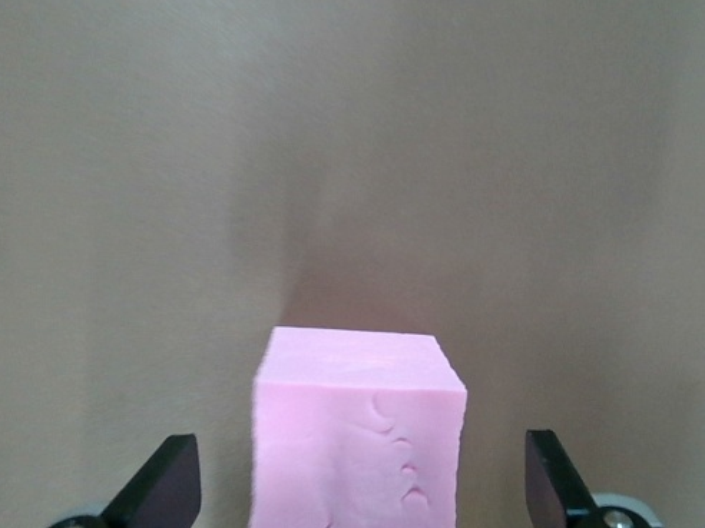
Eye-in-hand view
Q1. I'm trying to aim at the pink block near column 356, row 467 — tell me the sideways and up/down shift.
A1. 0.001 metres to the left, 0.000 metres down

